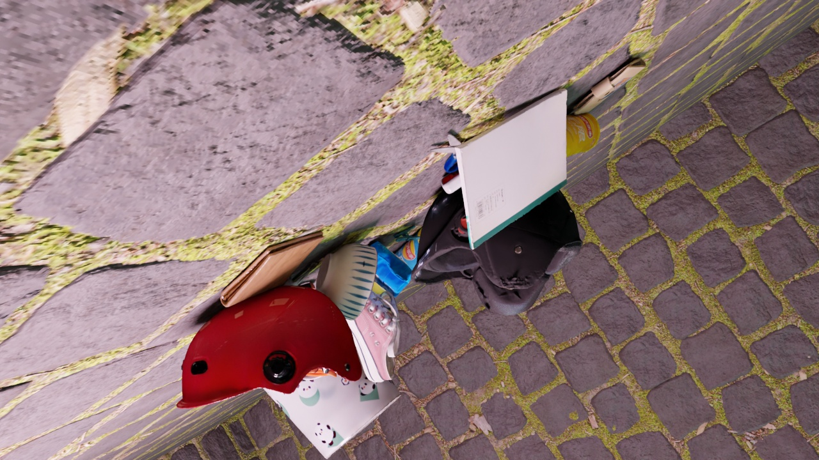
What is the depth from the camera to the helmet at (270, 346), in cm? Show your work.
Opposite edges: (181, 366), (351, 333)
Physical span across the line of sight ≈ 23.5 cm
Apparent span = √((351 − 181)² + (366 − 333)²) = 173 px
Focal length ≈ 590 px
Depth = focal length × physical span ÷ apparent span = 590 × 23.5 ÷ 173 = 80.1 cm
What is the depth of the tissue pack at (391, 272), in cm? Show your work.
Opposite edges: (370, 245), (410, 277)
Physical span across the line of sight ≈ 9.3 cm
Apparent span = √((410 − 370)² + (277 − 245)²) = 51 px
Depth = focal length × physical span ÷ apparent span = 590 × 9.3 ÷ 51 = 107.6 cm
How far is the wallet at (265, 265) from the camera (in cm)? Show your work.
Opposite edges: (222, 304), (322, 232)
Physical span across the line of sight ≈ 15.2 cm
Apparent span = √((322 − 222)² + (304 − 232)²) = 123 px
Depth = focal length × physical span ÷ apparent span = 590 × 15.2 ÷ 123 = 72.9 cm
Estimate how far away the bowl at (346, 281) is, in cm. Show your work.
Opposite edges: (349, 244), (349, 319)
Physical span across the line of sight ≈ 11.4 cm
Apparent span = 319 − 244 = 75 px
Depth = focal length × physical span ÷ apparent span = 590 × 11.4 ÷ 75 = 89.7 cm
